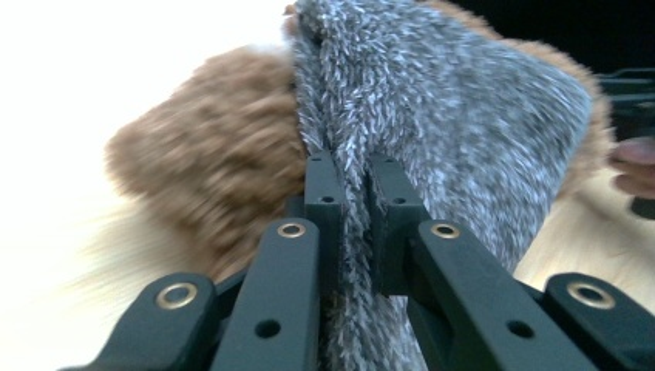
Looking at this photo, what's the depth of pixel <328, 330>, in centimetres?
Looks like 9.0 centimetres.
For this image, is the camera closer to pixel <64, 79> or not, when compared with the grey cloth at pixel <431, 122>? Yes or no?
No
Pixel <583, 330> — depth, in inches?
It's about 2.1 inches away.
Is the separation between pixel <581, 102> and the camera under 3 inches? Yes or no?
No
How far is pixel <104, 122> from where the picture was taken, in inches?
9.0 inches.
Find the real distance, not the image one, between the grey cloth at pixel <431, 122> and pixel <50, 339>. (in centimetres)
roughly 18.2 centimetres
